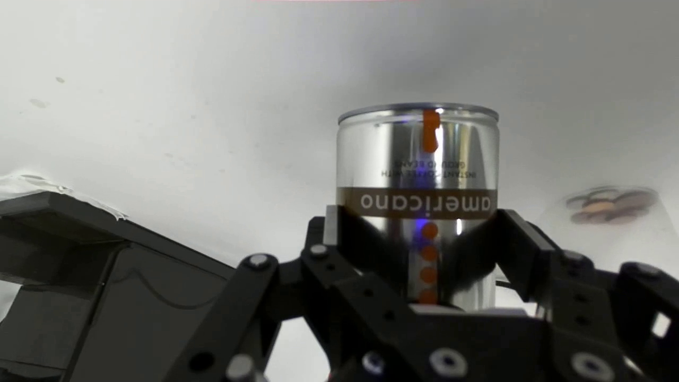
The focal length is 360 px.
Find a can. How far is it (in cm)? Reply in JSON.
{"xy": [418, 149], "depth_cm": 13.8}
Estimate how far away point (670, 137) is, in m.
0.216
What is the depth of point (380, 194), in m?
0.143
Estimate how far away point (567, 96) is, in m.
0.195
